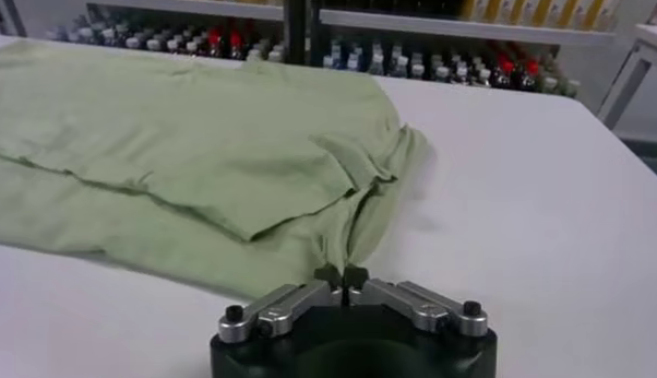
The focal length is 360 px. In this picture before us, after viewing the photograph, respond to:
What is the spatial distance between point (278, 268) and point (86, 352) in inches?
4.45

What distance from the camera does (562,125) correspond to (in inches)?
16.53

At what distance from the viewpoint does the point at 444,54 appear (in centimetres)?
132.8

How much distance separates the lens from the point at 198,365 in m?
0.179

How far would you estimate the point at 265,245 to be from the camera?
0.258 metres

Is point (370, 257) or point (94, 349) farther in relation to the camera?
point (370, 257)

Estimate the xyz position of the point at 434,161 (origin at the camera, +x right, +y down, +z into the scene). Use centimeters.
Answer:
(10.1, -2.6, 34.3)

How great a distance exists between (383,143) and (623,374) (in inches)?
9.49

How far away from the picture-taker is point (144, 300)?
207 mm

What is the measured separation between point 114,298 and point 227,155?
14.9cm

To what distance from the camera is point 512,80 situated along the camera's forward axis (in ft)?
3.913

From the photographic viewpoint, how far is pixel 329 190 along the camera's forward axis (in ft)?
0.951

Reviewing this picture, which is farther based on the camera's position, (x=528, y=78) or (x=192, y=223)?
(x=528, y=78)

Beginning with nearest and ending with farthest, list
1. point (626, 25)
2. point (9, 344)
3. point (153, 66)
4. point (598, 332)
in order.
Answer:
point (9, 344), point (598, 332), point (153, 66), point (626, 25)

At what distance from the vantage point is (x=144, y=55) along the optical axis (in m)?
0.520

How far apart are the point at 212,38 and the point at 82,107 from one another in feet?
3.179

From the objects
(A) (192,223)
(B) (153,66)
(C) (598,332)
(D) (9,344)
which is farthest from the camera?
(B) (153,66)

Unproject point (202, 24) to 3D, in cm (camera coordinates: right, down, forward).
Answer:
(-49.0, -63.7, 141.6)

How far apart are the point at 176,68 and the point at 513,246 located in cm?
44.5

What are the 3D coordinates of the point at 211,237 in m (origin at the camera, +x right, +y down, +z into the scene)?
(-0.080, 0.033, 0.247)

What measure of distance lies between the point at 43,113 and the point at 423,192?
0.382 meters

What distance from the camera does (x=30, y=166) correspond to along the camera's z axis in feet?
0.971
